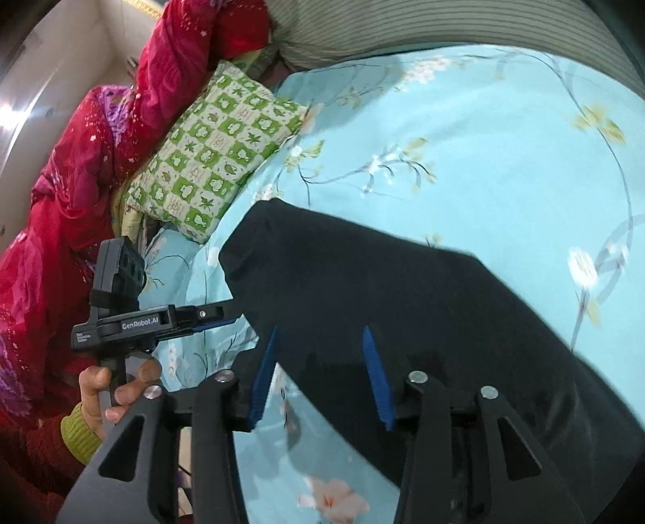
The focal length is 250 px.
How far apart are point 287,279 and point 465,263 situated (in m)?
0.157

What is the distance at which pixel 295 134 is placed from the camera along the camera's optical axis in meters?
0.362

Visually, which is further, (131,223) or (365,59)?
(131,223)

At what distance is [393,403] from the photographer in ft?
0.228

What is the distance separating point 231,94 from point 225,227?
24.7 cm

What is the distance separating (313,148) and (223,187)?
0.531 ft

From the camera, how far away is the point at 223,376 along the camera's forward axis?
0.252ft

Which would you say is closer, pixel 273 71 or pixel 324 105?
pixel 324 105

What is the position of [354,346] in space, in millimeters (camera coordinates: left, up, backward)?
(-25, -58, -178)

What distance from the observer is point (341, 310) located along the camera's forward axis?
19.5 cm

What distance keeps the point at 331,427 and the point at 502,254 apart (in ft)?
0.592

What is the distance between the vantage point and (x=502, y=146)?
15.2 centimetres

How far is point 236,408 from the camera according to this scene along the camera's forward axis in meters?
0.067

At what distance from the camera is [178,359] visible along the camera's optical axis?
0.869 ft

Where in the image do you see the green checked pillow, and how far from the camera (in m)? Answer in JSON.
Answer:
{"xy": [214, 149], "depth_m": 0.351}

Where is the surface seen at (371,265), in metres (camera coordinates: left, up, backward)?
(-0.040, 0.002, -0.196)

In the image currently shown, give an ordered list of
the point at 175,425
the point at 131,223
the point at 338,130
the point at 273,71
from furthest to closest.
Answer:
the point at 273,71, the point at 131,223, the point at 338,130, the point at 175,425

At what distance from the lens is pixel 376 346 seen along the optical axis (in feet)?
0.324
